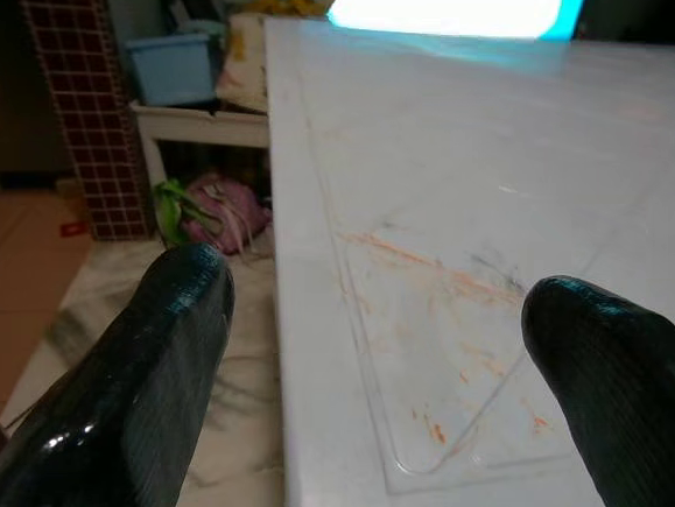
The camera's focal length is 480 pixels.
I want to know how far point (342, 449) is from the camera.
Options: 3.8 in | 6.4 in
6.4 in
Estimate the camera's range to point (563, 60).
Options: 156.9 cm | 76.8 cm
76.8 cm
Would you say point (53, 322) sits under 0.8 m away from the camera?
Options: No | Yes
No
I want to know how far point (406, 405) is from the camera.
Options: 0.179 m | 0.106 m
0.179 m
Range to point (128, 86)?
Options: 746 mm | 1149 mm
1149 mm
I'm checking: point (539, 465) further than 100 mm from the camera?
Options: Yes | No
Yes
